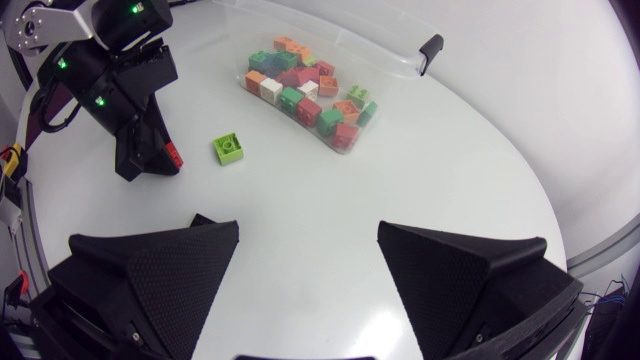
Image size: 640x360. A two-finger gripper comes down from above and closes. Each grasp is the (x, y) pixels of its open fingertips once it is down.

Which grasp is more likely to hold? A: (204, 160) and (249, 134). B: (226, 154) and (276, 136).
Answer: A

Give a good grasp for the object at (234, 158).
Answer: [[211, 159], [247, 145]]

